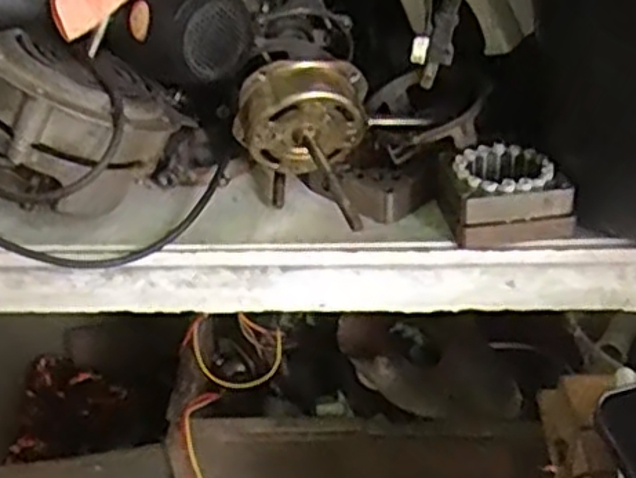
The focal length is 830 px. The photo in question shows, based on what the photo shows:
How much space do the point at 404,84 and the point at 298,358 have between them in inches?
9.94

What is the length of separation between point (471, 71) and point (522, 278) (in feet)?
0.504

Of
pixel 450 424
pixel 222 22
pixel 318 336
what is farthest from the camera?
pixel 318 336

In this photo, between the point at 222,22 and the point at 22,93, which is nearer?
the point at 22,93

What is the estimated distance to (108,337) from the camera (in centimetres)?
89.6

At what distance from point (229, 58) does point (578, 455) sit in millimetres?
321

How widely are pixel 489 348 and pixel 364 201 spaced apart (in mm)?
206

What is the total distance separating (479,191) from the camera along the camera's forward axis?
474mm

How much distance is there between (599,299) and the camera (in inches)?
19.94

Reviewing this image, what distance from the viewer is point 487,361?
645 millimetres

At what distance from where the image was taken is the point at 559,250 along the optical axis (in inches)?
19.48

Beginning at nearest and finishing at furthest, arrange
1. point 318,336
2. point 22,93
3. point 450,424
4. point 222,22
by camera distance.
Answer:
point 22,93 < point 222,22 < point 450,424 < point 318,336

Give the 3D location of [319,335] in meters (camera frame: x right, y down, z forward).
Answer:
(0.001, 0.081, 0.702)

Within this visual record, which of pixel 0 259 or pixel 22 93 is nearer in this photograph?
pixel 22 93

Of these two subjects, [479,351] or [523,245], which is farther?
[479,351]

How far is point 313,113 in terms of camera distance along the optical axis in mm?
496

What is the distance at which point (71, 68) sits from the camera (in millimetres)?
507

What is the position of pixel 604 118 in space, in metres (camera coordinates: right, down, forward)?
(0.162, -0.068, 0.466)

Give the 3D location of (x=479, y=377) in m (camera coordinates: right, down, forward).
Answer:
(0.123, 0.106, 0.631)

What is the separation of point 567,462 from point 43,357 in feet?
1.972

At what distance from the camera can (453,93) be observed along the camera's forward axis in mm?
569

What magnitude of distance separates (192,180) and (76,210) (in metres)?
0.080

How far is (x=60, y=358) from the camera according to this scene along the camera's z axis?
0.895m
